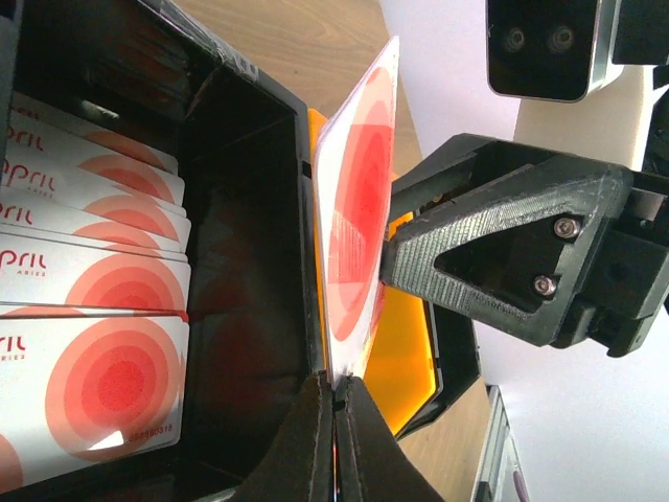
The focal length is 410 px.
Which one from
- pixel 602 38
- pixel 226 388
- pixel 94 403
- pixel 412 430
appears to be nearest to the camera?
pixel 602 38

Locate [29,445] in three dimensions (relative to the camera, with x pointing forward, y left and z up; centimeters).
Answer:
(13.4, 10.0, -6.3)

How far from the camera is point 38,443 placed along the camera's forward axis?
0.135 meters

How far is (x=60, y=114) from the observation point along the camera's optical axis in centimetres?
15.6

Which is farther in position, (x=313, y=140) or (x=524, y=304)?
(x=313, y=140)

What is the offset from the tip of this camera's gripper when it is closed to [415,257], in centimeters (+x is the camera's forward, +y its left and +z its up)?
(2.1, -2.3, 3.3)

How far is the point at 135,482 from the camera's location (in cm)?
15.6

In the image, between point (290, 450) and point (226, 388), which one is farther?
point (226, 388)

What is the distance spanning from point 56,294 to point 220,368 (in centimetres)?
7.1

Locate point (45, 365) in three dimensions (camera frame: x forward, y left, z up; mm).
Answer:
(139, 99, -38)

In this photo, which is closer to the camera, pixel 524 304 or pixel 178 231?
pixel 524 304

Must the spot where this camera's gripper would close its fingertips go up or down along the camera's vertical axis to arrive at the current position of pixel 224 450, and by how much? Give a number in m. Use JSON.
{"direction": "down", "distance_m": 0.049}

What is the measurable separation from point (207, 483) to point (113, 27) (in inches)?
6.56

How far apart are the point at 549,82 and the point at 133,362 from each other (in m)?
0.191

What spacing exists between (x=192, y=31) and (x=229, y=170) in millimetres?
72

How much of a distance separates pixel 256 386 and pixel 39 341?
0.079 metres

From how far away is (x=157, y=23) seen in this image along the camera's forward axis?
12.6 cm

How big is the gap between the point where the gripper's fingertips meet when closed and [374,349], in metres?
0.182

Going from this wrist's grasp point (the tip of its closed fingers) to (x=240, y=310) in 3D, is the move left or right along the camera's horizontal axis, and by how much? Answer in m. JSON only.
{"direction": "left", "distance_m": 0.041}

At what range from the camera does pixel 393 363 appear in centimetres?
26.5

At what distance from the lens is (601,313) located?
0.149 meters

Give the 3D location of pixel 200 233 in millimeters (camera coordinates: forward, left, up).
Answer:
(203, 66, 11)

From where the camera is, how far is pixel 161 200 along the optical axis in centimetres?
18.8

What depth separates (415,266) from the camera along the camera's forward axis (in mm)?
117

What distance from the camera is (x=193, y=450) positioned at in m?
0.181

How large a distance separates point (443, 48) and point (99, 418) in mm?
627

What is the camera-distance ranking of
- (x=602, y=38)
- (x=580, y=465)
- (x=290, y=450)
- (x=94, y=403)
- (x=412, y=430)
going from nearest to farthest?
(x=290, y=450), (x=602, y=38), (x=94, y=403), (x=412, y=430), (x=580, y=465)
